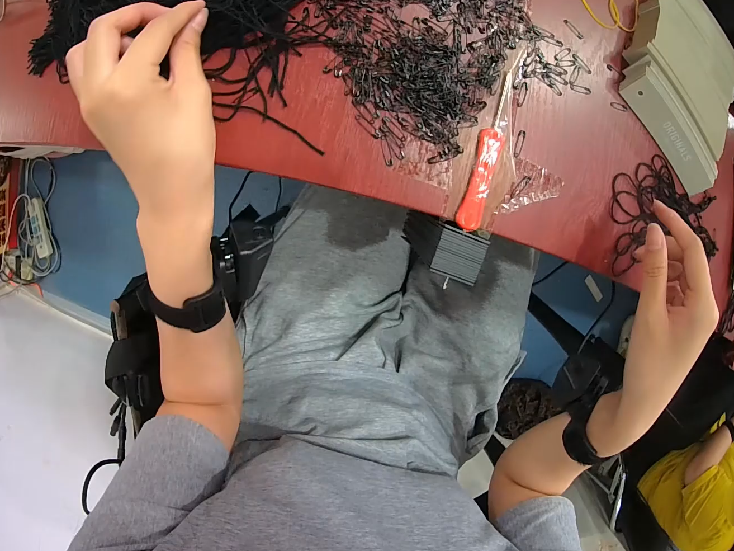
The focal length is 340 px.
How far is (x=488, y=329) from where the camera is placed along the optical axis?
0.415 meters

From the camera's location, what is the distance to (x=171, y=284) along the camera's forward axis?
0.620 feet

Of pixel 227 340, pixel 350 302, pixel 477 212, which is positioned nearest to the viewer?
pixel 477 212

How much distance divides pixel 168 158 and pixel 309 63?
0.102 m

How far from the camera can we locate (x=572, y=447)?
0.227 m

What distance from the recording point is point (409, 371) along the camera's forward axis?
40.0 centimetres

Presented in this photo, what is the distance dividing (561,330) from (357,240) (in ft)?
0.990

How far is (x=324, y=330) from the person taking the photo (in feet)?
1.301

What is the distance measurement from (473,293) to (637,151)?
0.271m

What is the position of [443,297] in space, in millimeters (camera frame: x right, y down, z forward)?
(96, 27, 424)

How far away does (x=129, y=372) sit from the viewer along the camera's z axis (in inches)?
9.81

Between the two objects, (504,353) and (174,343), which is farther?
(504,353)

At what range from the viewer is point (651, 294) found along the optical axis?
157 mm

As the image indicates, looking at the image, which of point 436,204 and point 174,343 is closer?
point 436,204

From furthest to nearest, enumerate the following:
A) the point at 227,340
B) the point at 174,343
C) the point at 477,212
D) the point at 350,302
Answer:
the point at 350,302 → the point at 227,340 → the point at 174,343 → the point at 477,212

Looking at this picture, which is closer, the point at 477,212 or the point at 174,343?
the point at 477,212

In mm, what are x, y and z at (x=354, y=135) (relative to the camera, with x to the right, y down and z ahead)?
(-6, -83, 191)

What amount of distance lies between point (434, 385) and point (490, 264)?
0.563 feet

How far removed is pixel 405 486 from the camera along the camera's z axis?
0.249 m

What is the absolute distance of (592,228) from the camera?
8.33 inches

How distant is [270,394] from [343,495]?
0.184 metres

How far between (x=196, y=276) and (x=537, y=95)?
9.84 inches

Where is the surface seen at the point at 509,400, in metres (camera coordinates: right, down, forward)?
(0.481, 0.406, 1.021)
